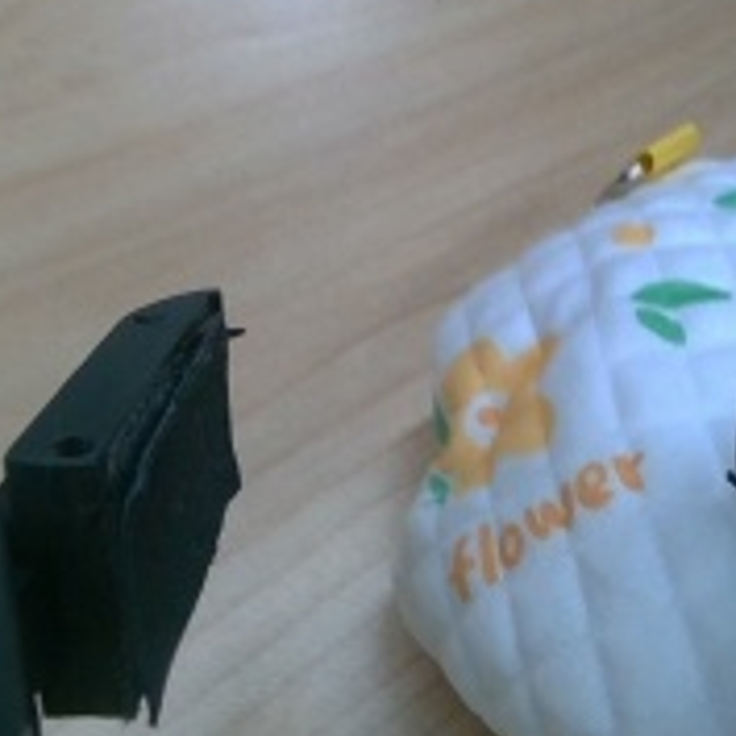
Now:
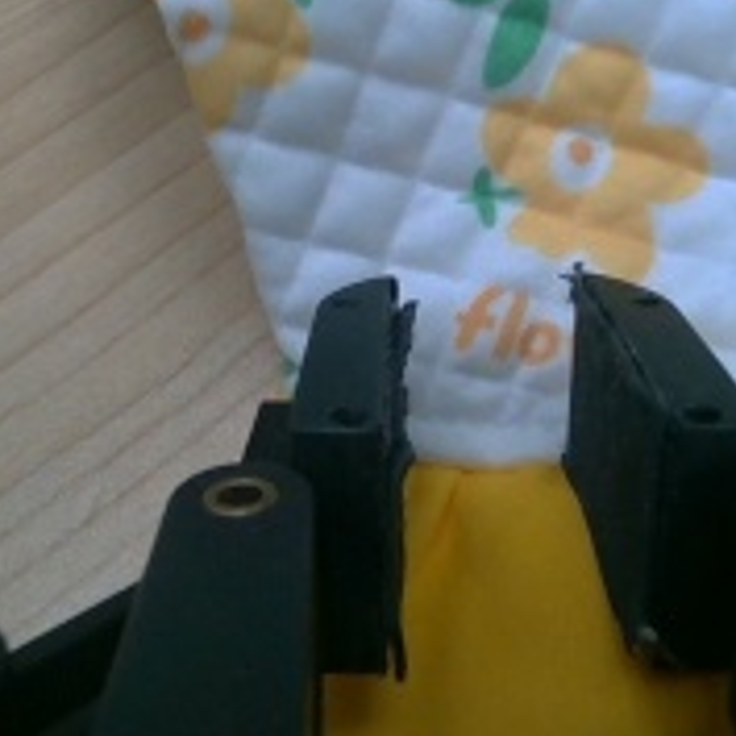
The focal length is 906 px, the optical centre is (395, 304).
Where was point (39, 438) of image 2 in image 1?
out of view
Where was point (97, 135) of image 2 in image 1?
hidden
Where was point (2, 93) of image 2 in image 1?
out of view
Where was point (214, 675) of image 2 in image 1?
on the gripper
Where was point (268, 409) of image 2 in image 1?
on the gripper
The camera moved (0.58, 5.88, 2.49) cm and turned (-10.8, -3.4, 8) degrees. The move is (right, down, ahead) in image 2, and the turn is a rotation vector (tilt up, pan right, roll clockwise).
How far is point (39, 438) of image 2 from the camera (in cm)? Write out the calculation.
Match in image 1: out of view, so can't triangulate
Depth by eye ≈ 12.3 cm
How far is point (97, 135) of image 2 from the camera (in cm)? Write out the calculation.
Match in image 1: hidden, so can't triangulate
Depth by eye ≈ 14.3 cm
